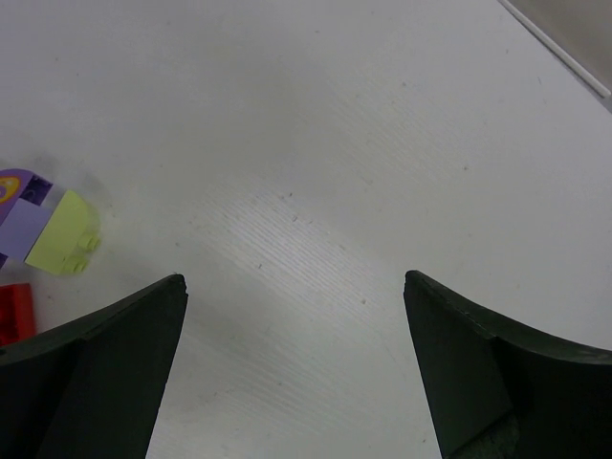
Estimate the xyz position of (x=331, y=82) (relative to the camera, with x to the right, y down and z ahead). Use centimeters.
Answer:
(1.9, -12.2, 30.8)

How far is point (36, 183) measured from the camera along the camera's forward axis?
0.23 meters

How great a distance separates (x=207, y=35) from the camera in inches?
11.08

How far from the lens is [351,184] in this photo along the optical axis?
30.5 cm

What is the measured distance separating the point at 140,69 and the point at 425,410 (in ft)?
1.12

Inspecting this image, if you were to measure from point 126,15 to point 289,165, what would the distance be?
0.513 feet

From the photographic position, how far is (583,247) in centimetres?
37.3

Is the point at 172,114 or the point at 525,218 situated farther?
the point at 525,218

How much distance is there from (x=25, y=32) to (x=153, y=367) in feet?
0.84

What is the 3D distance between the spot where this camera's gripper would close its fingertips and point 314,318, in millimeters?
145

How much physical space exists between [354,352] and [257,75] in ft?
0.74

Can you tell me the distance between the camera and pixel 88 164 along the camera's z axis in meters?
0.25

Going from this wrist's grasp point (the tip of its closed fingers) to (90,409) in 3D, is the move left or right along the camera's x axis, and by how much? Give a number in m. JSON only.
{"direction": "left", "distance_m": 0.044}

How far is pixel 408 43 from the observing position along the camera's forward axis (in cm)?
33.4

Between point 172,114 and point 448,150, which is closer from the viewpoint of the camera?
point 172,114

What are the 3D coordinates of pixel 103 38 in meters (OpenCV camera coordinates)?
(-0.142, -0.135, 0.260)

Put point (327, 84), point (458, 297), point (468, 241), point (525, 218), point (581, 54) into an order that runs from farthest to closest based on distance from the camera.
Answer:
point (581, 54)
point (525, 218)
point (468, 241)
point (327, 84)
point (458, 297)

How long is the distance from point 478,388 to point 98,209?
248 mm

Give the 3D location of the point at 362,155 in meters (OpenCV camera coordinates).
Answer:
(0.045, -0.063, 0.310)

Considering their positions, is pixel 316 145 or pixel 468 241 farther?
pixel 468 241

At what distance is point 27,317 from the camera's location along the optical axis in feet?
0.72

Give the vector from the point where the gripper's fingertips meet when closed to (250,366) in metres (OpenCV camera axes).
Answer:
(-0.036, 0.077, 0.120)

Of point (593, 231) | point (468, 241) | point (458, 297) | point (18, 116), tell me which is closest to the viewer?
point (458, 297)

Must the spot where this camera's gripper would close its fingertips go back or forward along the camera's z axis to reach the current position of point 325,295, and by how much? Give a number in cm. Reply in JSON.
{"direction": "forward", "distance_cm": 14.1}

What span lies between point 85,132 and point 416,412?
0.32 m

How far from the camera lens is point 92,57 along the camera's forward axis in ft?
0.84

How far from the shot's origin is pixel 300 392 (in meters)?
0.28
